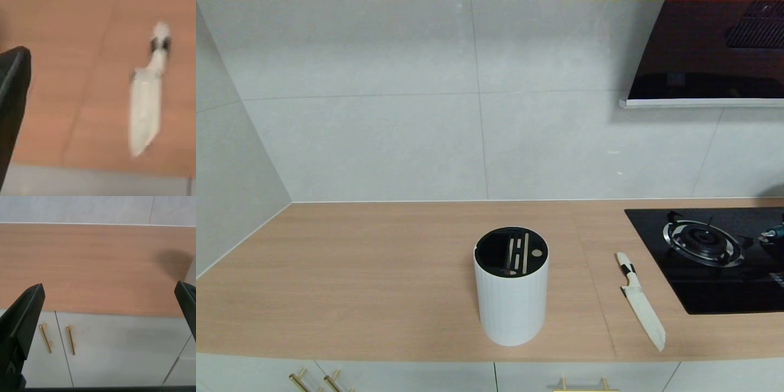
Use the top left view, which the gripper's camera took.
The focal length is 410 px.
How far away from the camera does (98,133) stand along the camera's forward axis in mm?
533

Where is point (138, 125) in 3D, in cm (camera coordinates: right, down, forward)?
(5.2, 3.6, 52.0)

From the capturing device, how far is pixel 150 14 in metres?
0.716

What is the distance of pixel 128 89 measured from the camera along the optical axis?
0.583 m

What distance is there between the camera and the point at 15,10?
0.774 m

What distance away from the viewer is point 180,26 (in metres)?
0.675

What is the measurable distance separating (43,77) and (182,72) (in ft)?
0.686

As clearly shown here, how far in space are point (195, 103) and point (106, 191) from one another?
6.79 inches

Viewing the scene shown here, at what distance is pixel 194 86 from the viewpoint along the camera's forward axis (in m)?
0.568

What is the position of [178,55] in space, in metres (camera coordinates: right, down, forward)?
(0.125, -0.067, 0.622)

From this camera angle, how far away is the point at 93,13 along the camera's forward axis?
2.433 ft

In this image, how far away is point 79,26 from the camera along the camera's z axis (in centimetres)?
71.3

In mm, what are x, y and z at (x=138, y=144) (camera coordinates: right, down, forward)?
(50, 57, 501)

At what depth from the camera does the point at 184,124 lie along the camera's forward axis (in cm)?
52.1
